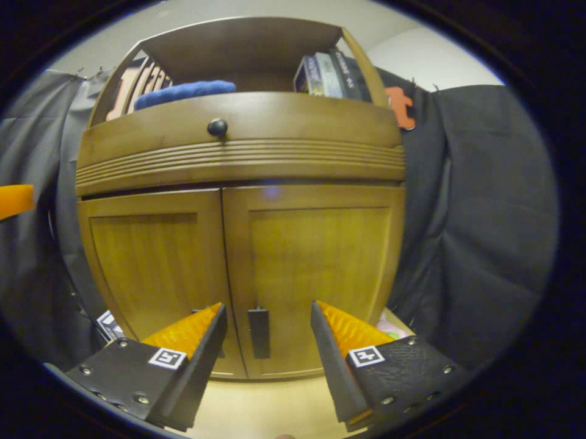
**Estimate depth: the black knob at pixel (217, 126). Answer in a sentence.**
Relative to the camera, the black knob at pixel (217, 126) sits at a depth of 20.8 cm.

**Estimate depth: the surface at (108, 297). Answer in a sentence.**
Relative to the camera, the surface at (108, 297) sits at a depth of 21.9 cm.

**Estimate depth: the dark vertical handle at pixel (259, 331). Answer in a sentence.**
Relative to the camera, the dark vertical handle at pixel (259, 331) sits at a depth of 27.6 cm.

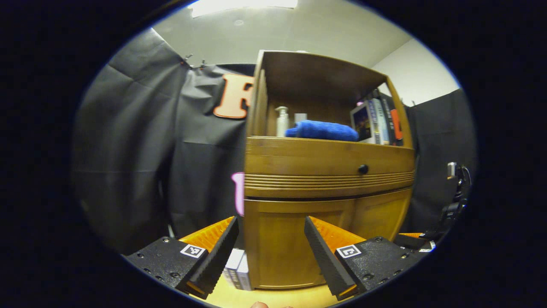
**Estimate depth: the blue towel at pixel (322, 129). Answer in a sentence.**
Relative to the camera, the blue towel at pixel (322, 129) sits at a depth of 31.6 cm.

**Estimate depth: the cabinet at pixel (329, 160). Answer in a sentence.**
Relative to the camera, the cabinet at pixel (329, 160) sits at a depth of 28.2 cm.

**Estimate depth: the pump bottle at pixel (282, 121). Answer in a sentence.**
Relative to the camera, the pump bottle at pixel (282, 121) sits at a depth of 53.7 cm.

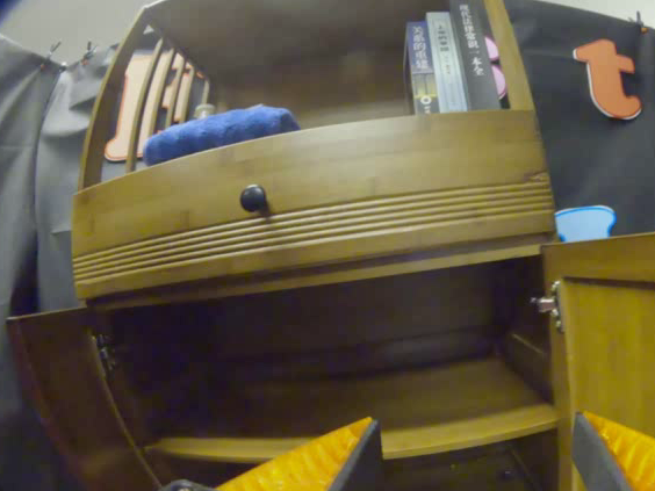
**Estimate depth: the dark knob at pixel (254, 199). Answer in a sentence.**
Relative to the camera, the dark knob at pixel (254, 199) sits at a depth of 35.3 cm.

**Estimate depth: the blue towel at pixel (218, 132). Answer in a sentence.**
Relative to the camera, the blue towel at pixel (218, 132) sits at a depth of 41.3 cm.

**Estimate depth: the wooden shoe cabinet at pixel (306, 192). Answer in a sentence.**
Relative to the camera, the wooden shoe cabinet at pixel (306, 192) sits at a depth of 36.0 cm.

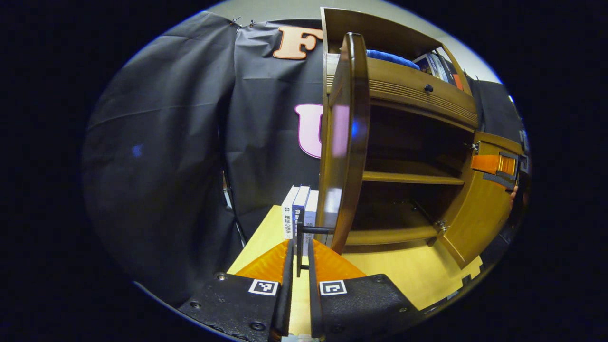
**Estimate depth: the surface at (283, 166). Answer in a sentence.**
Relative to the camera, the surface at (283, 166) sits at a depth of 73.4 cm.

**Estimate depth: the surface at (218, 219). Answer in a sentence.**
Relative to the camera, the surface at (218, 219) sits at a depth of 57.1 cm.

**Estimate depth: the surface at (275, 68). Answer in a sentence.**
Relative to the camera, the surface at (275, 68) sits at a depth of 54.1 cm.

